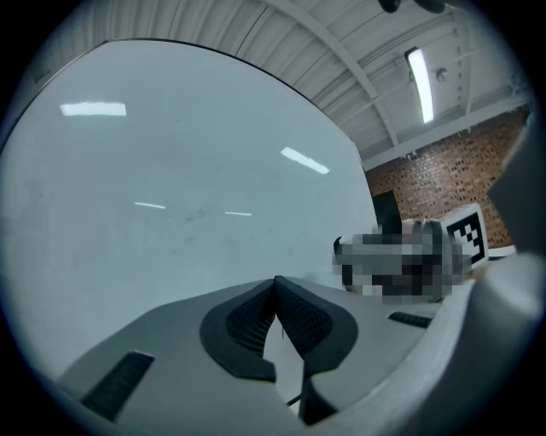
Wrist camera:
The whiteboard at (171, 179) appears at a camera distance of 0.108 m.
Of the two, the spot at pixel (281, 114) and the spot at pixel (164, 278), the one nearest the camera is the spot at pixel (164, 278).
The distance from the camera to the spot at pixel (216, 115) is 0.151 m.
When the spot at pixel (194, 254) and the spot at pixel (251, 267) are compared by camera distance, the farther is the spot at pixel (251, 267).
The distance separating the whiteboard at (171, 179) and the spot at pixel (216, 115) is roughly 0.122 m.
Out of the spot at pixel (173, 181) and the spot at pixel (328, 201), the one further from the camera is the spot at pixel (328, 201).
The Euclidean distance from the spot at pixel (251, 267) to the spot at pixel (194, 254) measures 0.061 m.
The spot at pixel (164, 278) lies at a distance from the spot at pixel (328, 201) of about 0.286 m.
